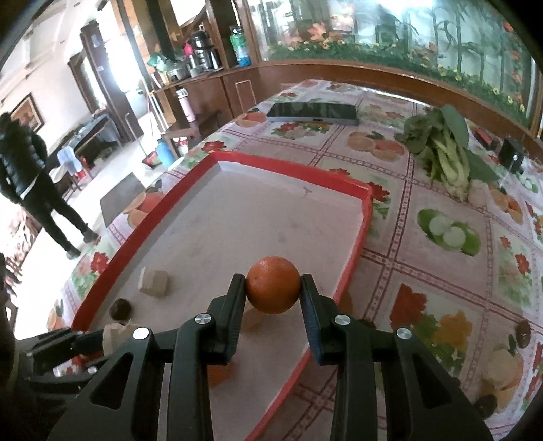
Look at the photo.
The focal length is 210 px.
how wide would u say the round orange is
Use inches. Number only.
1.2
